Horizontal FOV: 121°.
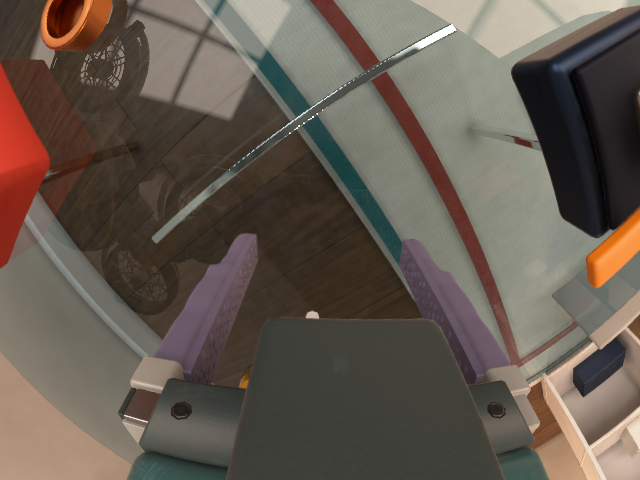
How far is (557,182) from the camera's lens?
0.150 metres

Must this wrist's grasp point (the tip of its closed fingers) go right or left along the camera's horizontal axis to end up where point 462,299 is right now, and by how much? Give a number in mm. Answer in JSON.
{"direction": "right", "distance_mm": 51}

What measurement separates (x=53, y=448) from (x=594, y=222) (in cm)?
125.0

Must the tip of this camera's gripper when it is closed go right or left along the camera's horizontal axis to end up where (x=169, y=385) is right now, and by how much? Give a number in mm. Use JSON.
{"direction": "left", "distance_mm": 39}

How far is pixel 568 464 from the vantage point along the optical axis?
4.795ft

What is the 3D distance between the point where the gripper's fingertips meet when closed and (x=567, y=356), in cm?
186.2

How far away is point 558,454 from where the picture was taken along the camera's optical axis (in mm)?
1605

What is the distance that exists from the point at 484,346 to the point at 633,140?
15.3cm

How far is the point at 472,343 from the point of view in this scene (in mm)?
86

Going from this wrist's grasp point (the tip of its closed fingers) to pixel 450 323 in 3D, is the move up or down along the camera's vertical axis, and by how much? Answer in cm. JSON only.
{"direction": "down", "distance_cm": 2.4}

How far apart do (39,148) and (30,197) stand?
42 millimetres

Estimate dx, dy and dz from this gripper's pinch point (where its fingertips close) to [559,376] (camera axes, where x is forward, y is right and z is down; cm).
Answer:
(106.3, 136.1, 77.3)

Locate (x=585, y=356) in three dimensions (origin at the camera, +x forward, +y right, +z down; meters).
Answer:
(1.180, 1.522, 0.668)

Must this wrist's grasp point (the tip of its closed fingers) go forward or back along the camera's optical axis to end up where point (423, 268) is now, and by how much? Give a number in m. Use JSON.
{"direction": "back", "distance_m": 0.035}

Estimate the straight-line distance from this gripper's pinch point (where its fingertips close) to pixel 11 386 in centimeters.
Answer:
111.1

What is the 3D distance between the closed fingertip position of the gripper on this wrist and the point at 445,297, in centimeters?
7.4

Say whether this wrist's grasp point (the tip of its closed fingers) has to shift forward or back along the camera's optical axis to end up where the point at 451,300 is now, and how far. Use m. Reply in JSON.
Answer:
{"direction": "back", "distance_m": 0.060}

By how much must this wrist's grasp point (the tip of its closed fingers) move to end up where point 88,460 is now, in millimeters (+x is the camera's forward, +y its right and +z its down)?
(428, -761, 714)

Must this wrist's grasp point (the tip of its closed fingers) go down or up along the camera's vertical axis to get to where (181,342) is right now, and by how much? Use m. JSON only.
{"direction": "down", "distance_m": 0.026}

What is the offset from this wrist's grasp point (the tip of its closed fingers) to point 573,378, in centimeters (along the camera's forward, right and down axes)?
(107.3, 151.8, 82.7)
